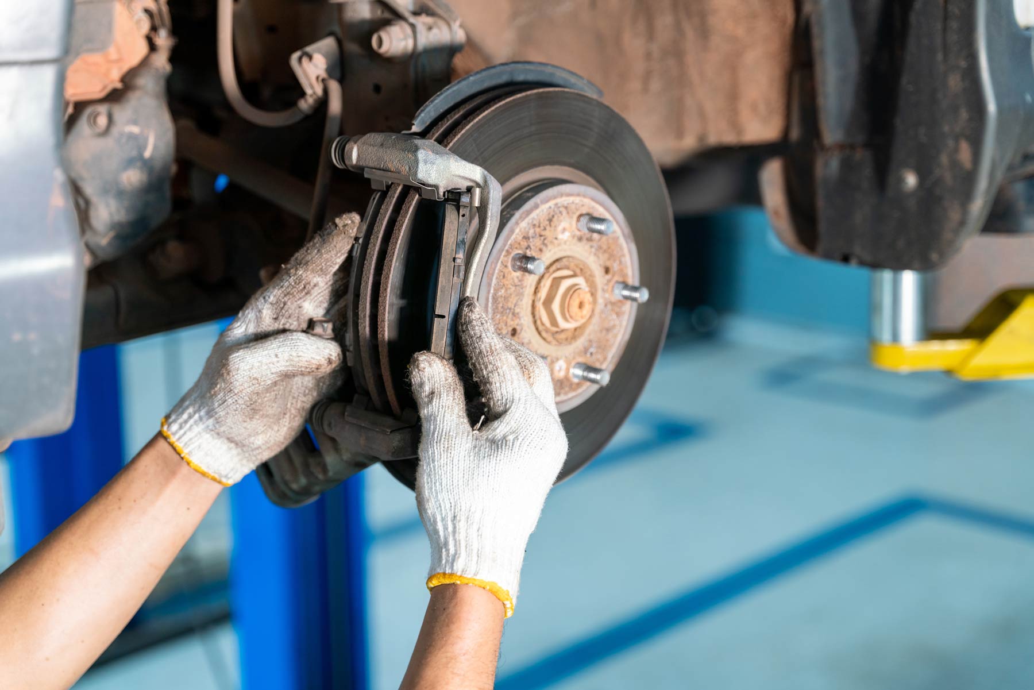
> Quick check: width of the brake rotor (m)? Round it.
0.31 metres
> i need the depth for the brake line hose located at (324,157)
[m] Round it.
1.07 metres
> Is the white cotton glove located at (484,459) small enough across to fit a 0.2 metres opening? (yes/no)
yes
